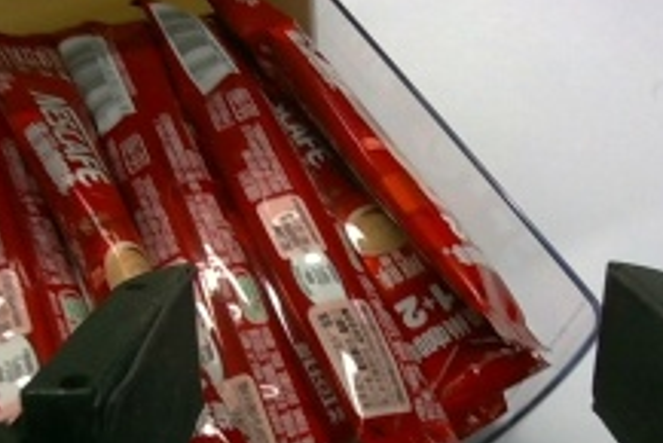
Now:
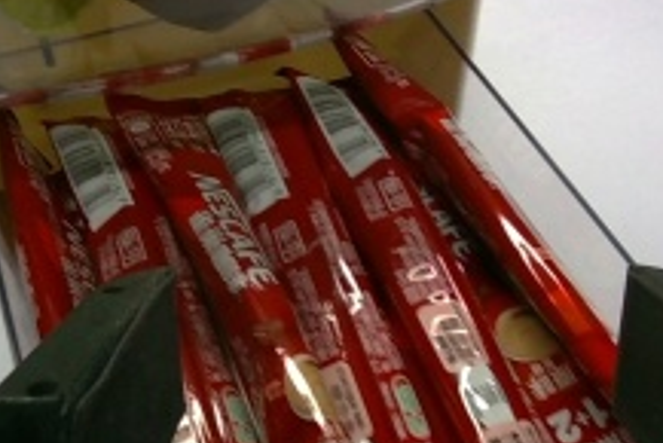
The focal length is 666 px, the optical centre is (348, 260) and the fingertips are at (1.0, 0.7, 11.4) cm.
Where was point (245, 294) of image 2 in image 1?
[73, 192]
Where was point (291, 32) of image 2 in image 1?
out of view
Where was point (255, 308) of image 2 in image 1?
[81, 202]
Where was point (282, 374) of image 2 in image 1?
[104, 260]
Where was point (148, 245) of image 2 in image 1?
out of view
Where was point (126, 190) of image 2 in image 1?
out of view
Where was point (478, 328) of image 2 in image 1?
[317, 219]
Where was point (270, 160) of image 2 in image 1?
[118, 79]
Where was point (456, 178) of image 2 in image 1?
[302, 84]
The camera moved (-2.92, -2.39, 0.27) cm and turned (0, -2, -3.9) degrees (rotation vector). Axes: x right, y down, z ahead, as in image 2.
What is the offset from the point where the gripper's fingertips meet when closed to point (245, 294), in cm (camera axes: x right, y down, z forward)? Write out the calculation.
Same point in image 1: (73, 192)
Lens distortion: small
With the camera's turn undone = (73, 192) rotated by (0, 2, 3.9) degrees = (105, 175)
Parallax in x = 105 − 245 = -140 px
Pixels from centre = 105 − 348 = -243 px
Depth = (focal length × move right − pixels from centre × move ahead) / parallax = (666 × (-2.92) − (-243) × 0.27) / (-140) = (-1944.72 − (-65.61)) / (-140) = -1879.11 / (-140) = 13.4 cm
Right of the camera = (x − centre x) × depth / focal length = (245 − 348) × 13.4 / 666 = -2.1 cm
Down from the camera = (y − centre y) × depth / focal length = (294 − 260) × 13.4 / 666 = 0.7 cm
Offset = (right, down, depth) − fingertips = (-2.1, 0.7, 13.4) − (1.0, 0.7, 11.4) = (-3.1, 0.0, 2.0) cm
Between the fingers? no
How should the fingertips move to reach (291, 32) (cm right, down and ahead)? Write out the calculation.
Same point in image 1: out of view, so can't triangulate
Depth ≈ 13.6 cm
Right of the camera = (x − centre x) × depth / focal length = (291 − 348) × 13.6 / 666 = -1.2 cm
Down from the camera = (y − centre y) × depth / focal length = (32 − 260) × 13.6 / 666 = -4.7 cm
Offset = (right, down, depth) − fingertips = (-1.2, -4.7, 13.6) − (1.0, 0.7, 11.4) = (-2.2, -5.4, 2.2) cm
Between the fingers? no
